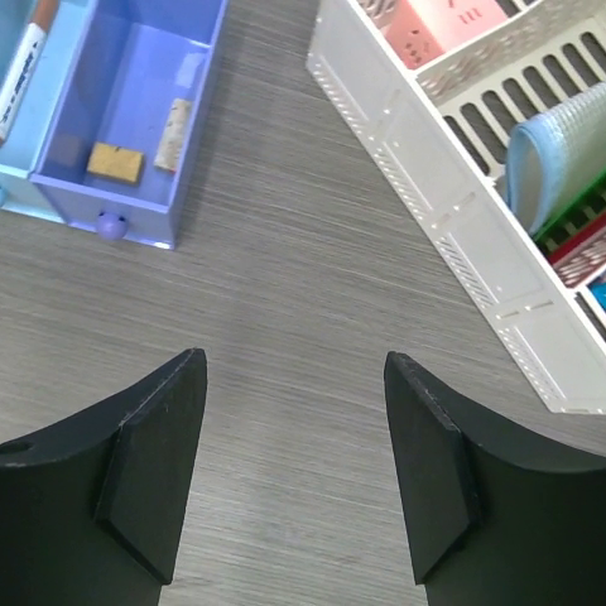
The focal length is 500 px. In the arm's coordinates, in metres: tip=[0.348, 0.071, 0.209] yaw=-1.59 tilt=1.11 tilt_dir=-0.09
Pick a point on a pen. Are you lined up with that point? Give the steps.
Pen: at (15, 85)
Going straight down, the gripper lands at: (258, 393)
Offset right in the picture ≈ -0.174 m
Offset up in the picture ≈ 0.205 m
Picture right, in the arm's axes = (cos(yaw), sin(yaw)) = (cos(-1.59), sin(-1.59)) = (-0.019, -1.000)
Picture up, in the arm's axes = (-sin(yaw), cos(yaw)) = (1.000, -0.019)
Move = offset right · picture right + offset up · picture up = -0.174 · (-0.019, -1.000) + 0.205 · (1.000, -0.019) = (0.208, 0.170) m
Target = tip + move = (0.348, 0.071) + (0.208, 0.170) = (0.556, 0.241) m
Length of the move = √(0.208² + 0.170²) = 0.269 m
Lined up (within 0.02 m)? 0.269 ≥ 0.02, so no
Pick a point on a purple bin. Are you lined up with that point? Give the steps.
Purple bin: at (147, 53)
Going straight down, the gripper lands at: (258, 393)
Offset right in the picture ≈ -0.091 m
Offset up in the picture ≈ 0.246 m
Picture right, in the arm's axes = (cos(yaw), sin(yaw)) = (cos(-1.59), sin(-1.59)) = (-0.019, -1.000)
Picture up, in the arm's axes = (-sin(yaw), cos(yaw)) = (1.000, -0.019)
Move = offset right · picture right + offset up · picture up = -0.091 · (-0.019, -1.000) + 0.246 · (1.000, -0.019) = (0.248, 0.086) m
Target = tip + move = (0.348, 0.071) + (0.248, 0.086) = (0.596, 0.157) m
Length of the move = √(0.248² + 0.086²) = 0.262 m
Lined up (within 0.02 m)? 0.262 ≥ 0.02, so no
